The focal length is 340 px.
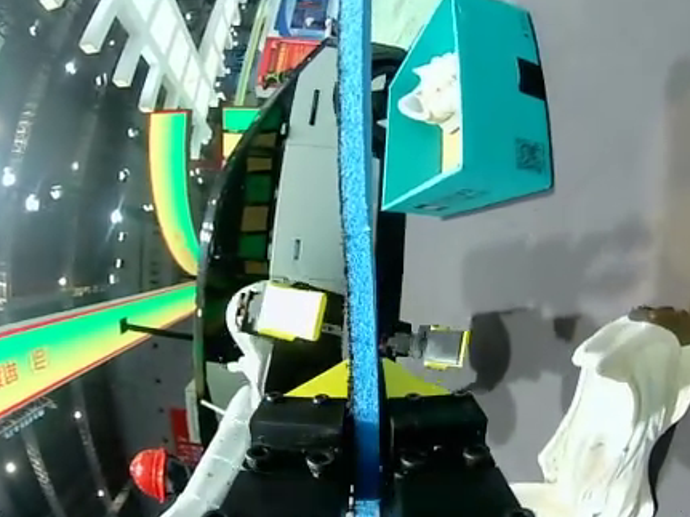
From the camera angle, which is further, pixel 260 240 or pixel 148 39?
pixel 148 39

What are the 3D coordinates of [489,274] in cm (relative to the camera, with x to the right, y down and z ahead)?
(23.7, 2.8, 52.6)

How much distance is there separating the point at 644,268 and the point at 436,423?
0.299 metres

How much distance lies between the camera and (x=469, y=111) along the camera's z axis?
1.143ft

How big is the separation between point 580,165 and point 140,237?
765.2cm

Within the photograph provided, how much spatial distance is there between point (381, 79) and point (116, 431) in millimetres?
8205

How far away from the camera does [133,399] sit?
18.845ft

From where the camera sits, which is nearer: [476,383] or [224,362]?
[476,383]

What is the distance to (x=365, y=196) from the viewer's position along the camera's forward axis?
0.256 feet

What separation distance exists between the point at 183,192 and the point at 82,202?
213.4cm

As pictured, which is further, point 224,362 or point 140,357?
point 140,357

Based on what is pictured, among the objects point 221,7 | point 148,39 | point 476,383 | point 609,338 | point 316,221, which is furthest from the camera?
point 221,7

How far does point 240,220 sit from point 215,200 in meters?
0.276

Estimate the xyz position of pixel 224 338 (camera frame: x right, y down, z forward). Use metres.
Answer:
(-1.024, 0.685, 2.713)

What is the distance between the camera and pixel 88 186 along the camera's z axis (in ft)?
16.134

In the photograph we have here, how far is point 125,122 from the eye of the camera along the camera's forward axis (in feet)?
17.857

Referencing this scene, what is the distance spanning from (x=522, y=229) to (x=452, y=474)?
44.5cm

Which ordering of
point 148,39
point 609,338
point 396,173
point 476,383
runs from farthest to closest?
point 148,39 > point 396,173 > point 476,383 > point 609,338

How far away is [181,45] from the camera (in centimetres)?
599.6

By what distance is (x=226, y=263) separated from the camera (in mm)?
2707

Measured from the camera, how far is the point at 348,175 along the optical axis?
7.8 centimetres

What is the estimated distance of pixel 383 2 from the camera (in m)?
4.417

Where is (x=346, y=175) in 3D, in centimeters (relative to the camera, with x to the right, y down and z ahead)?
(0.0, -2.0, 7.9)
